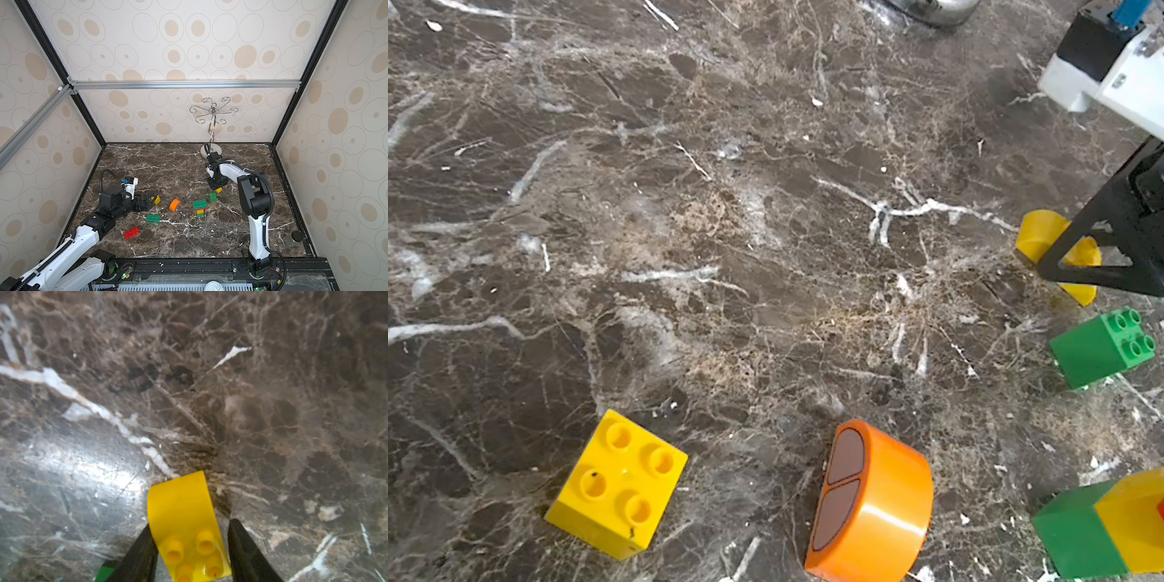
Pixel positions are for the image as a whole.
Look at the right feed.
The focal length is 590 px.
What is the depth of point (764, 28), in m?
0.371
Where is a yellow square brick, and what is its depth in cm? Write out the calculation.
Location: (617, 486)
Edge pixels: (576, 464), (663, 513)
Size in the image = √((663 − 576)² + (513 − 464)²) = 100 px
Real size ≈ 3.1 cm
Distance from the camera = focal length × real size ÷ size in the image = 590 × 3.1 ÷ 100 = 18.3 cm
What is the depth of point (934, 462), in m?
0.296
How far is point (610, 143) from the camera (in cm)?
28.6
